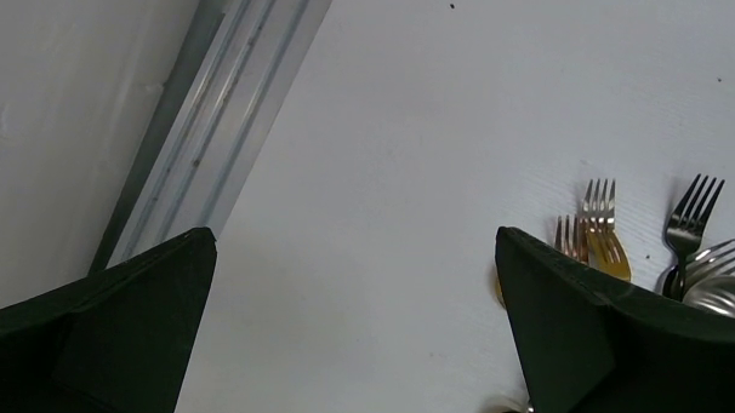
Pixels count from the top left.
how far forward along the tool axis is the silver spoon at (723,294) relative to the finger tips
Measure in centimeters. About 6.7 centimeters.
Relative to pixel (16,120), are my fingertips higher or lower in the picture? The fingertips are lower in the picture.
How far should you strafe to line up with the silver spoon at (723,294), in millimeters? I'd say 257 millimeters right.
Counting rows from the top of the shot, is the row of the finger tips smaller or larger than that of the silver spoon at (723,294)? The row number is smaller for the finger tips.
